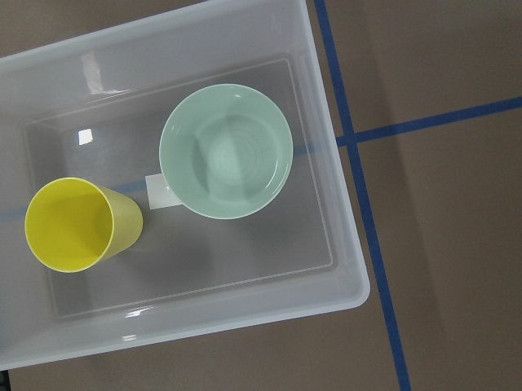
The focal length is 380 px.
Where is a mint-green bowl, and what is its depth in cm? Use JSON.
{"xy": [227, 148], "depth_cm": 37.8}
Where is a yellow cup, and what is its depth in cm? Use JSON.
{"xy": [80, 223], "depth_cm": 36.1}
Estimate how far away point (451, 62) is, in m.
0.36
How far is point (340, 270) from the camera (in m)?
0.36
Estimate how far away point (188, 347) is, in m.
0.38
